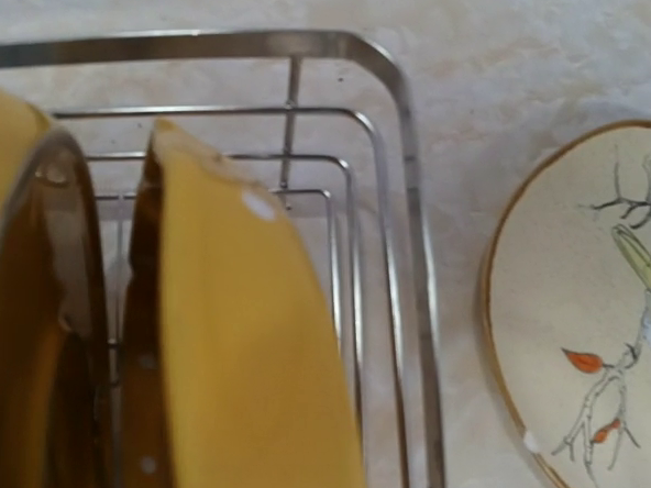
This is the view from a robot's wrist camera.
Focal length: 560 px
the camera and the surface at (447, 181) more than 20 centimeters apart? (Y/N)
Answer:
Y.
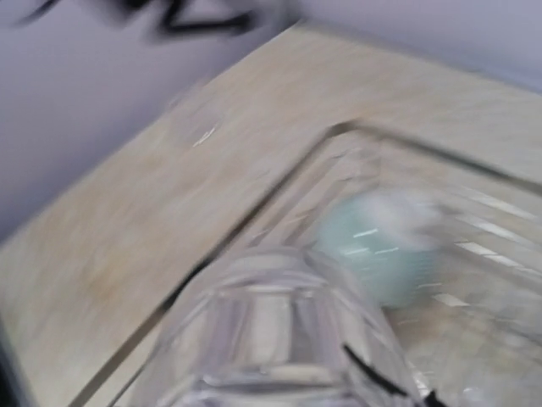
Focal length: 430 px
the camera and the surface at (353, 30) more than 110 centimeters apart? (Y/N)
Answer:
N.
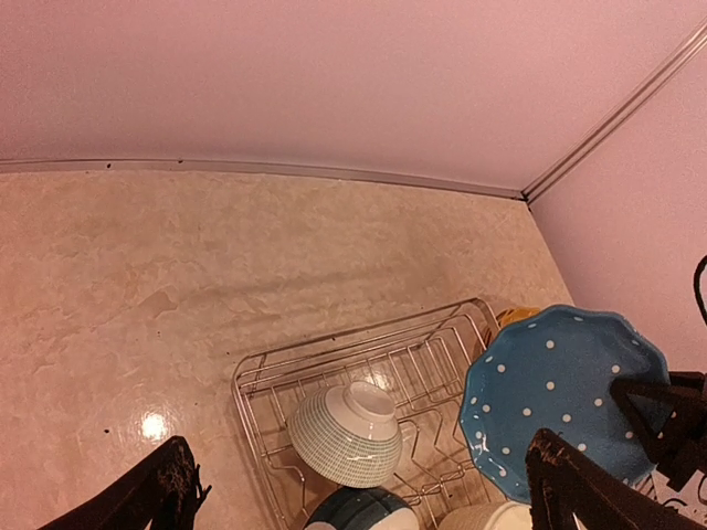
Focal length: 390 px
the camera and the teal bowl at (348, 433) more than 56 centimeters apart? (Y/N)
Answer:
N.
